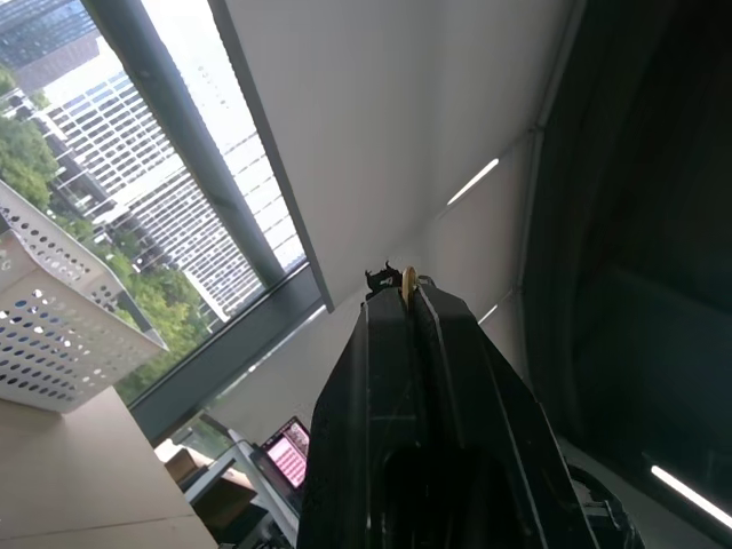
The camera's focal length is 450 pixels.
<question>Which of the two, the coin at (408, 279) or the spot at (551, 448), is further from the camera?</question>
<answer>the coin at (408, 279)</answer>
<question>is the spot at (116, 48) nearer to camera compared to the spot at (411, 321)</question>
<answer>no</answer>
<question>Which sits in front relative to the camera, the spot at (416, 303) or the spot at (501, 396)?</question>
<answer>the spot at (501, 396)</answer>
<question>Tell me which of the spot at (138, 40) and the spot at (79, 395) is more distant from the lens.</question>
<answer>the spot at (138, 40)</answer>
